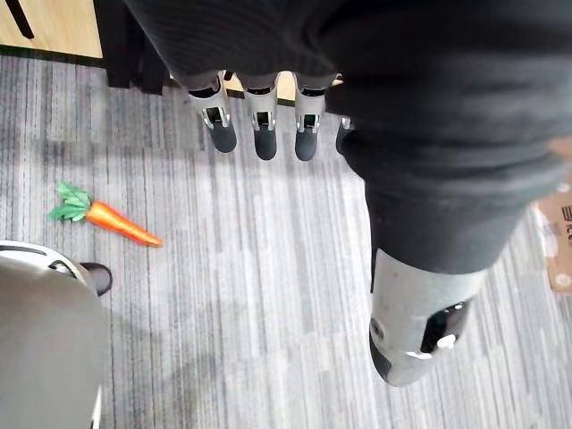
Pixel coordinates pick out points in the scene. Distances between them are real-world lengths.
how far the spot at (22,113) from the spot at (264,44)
73.0 cm
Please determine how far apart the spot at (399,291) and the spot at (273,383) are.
67.3 cm
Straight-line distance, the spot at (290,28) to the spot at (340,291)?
71.6 cm
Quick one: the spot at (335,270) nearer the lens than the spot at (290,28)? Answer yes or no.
No
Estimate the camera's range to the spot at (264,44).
8.1 cm
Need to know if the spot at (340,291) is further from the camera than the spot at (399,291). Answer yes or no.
Yes
